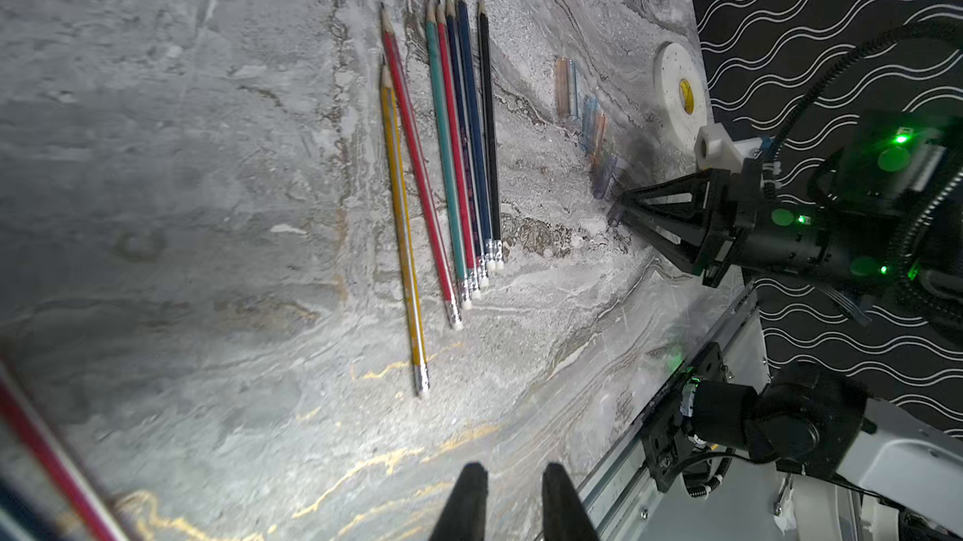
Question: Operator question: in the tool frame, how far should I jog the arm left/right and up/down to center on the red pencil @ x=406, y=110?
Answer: 6.5cm to the left; 7.3cm up

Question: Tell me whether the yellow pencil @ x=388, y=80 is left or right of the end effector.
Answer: Left

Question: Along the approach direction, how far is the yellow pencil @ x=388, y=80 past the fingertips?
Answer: 17.6cm

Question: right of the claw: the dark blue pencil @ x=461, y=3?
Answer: No

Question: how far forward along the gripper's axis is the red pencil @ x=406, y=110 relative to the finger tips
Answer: 17.4cm

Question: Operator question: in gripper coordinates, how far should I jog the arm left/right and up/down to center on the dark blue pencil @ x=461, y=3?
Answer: 3.7cm to the left; 13.2cm up

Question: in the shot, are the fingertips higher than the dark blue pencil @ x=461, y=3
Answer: No

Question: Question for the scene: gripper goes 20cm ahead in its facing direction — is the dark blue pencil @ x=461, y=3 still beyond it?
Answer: Yes

